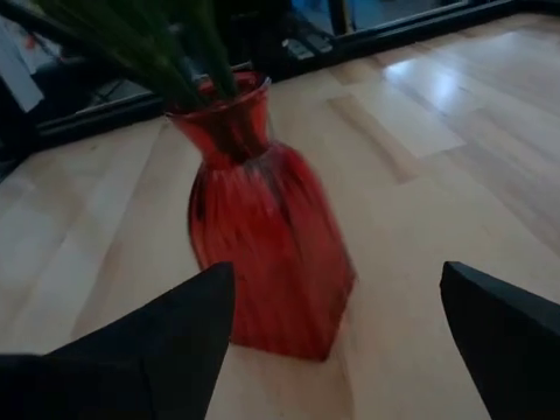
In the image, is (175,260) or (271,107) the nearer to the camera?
(175,260)

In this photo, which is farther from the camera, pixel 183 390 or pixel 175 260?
pixel 175 260

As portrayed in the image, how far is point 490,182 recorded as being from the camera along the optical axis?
0.731 feet

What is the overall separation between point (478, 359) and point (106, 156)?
0.445 m

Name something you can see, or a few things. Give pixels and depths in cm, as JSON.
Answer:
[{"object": "vase", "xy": [263, 252], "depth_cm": 14.0}]

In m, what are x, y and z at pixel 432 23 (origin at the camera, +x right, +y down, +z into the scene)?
(0.211, -0.258, 0.511)

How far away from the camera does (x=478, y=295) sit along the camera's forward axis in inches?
3.32

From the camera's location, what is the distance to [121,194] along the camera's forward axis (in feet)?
1.158

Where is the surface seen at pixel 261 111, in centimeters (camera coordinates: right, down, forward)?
(-0.6, -3.3, 13.0)

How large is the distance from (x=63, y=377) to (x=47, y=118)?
0.618 metres

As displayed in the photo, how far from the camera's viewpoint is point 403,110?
0.342m

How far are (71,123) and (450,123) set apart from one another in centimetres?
49.5

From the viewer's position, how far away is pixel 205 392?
0.279 feet

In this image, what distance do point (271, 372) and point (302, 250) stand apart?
5.7cm

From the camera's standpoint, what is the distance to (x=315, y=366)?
0.157 m

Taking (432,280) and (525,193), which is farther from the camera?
(525,193)

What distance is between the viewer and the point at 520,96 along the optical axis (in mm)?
305

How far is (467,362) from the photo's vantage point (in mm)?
90
